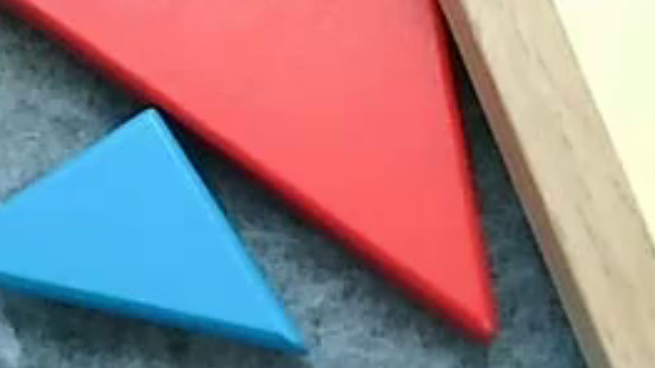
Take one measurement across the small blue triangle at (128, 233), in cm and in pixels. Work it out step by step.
Physical size ≈ 2.4 cm
Opposite edges: (111, 311), (155, 112)
Apparent size = √((155 − 111)² + (311 − 112)²) = 204 px
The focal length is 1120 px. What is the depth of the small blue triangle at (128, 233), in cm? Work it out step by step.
Depth = focal length × physical size ÷ apparent size = 1120 × 2.4 ÷ 204 = 13.2 cm
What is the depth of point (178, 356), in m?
0.139
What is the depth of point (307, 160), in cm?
13.1
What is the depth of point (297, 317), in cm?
13.8
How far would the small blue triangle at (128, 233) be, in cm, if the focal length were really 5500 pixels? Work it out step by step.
Depth = focal length × physical size ÷ apparent size = 5500 × 2.4 ÷ 204 = 64.7 cm
